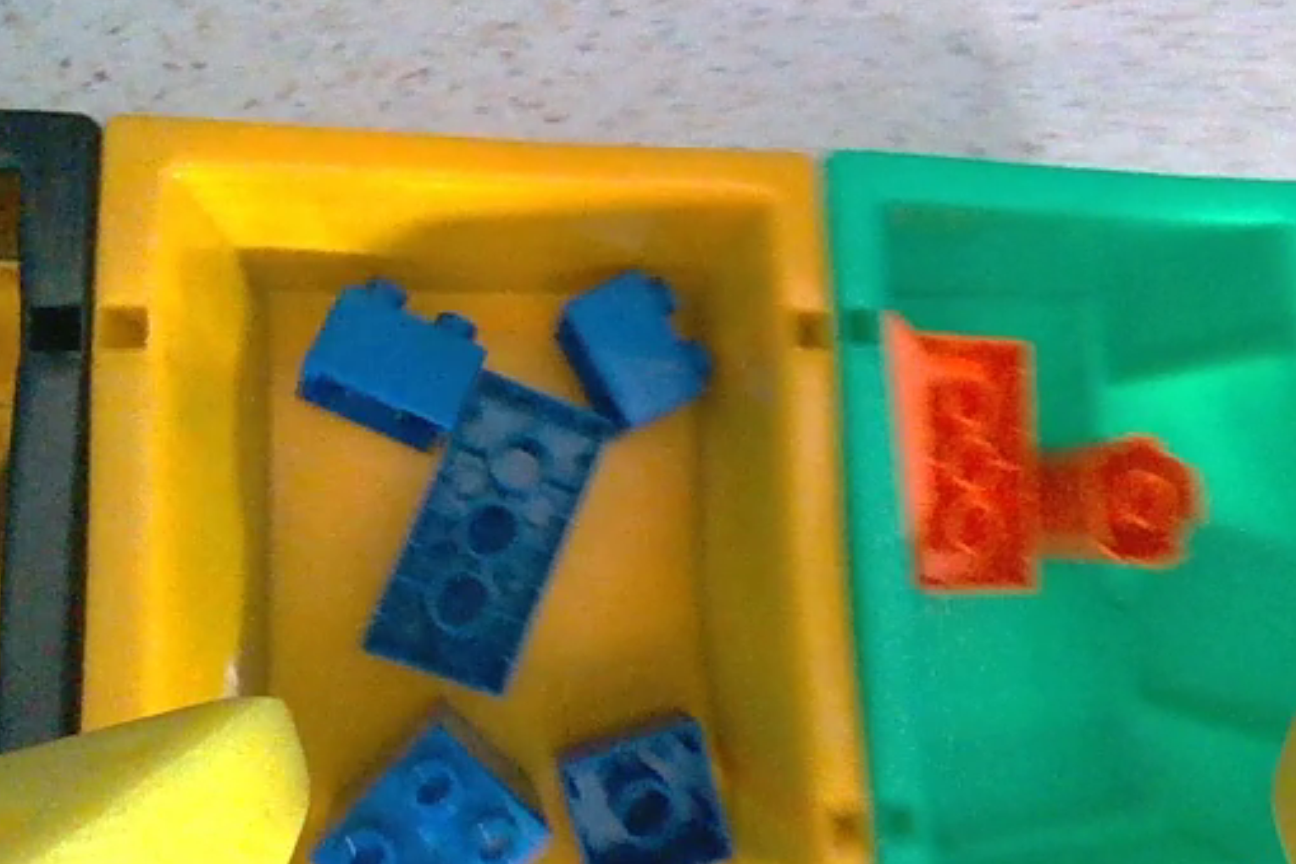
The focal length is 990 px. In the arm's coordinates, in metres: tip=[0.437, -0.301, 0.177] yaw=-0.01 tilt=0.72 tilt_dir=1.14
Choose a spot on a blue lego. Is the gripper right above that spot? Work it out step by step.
Blue lego: pixel (397, 372)
Where the gripper would land: (576, 637)
Gap right in the picture ≈ -0.043 m
Gap up in the picture ≈ 0.056 m
Picture right, in the arm's axes = (cos(yaw), sin(yaw)) = (cos(-0.01), sin(-0.01)) = (1.000, -0.010)
Picture up, in the arm's axes = (-sin(yaw), cos(yaw)) = (0.010, 1.000)
Move = gap right * picture right + gap up * picture up = -0.043 * (1.000, -0.010) + 0.056 * (0.010, 1.000) = (-0.042, 0.056) m
Goal = tip + move = (0.437, -0.301) + (-0.042, 0.056) = (0.395, -0.245) m
Distance to move = sqrt((-0.042)^2 + 0.056^2) = 0.070 m
Lined up (within 0.02 m)? 0.070 >= 0.02, so no
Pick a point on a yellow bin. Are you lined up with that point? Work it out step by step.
Yellow bin: pixel (250, 524)
Where the gripper would land: (576, 637)
Gap right in the picture ≈ -0.068 m
Gap up in the picture ≈ 0.024 m
Picture right, in the arm's axes = (cos(yaw), sin(yaw)) = (cos(-0.01), sin(-0.01)) = (1.000, -0.010)
Picture up, in the arm's axes = (-sin(yaw), cos(yaw)) = (0.010, 1.000)
Move = gap right * picture right + gap up * picture up = -0.068 * (1.000, -0.010) + 0.024 * (0.010, 1.000) = (-0.068, 0.025) m
Goal = tip + move = (0.437, -0.301) + (-0.068, 0.025) = (0.369, -0.276) m
Distance to move = sqrt((-0.068)^2 + 0.025^2) = 0.072 m
Lined up (within 0.02 m)? 0.072 >= 0.02, so no
